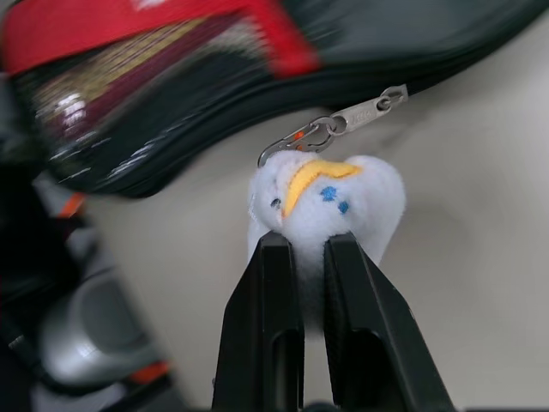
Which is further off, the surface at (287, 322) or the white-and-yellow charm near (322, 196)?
the white-and-yellow charm near (322, 196)

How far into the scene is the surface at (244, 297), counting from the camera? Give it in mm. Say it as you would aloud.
sixty-nine millimetres

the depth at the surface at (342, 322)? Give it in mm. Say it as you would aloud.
sixty-three millimetres

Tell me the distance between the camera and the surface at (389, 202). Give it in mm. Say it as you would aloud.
ninety-three millimetres

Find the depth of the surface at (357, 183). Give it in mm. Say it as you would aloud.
eighty-seven millimetres

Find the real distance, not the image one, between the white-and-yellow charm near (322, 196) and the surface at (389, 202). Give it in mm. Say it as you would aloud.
twenty-three millimetres

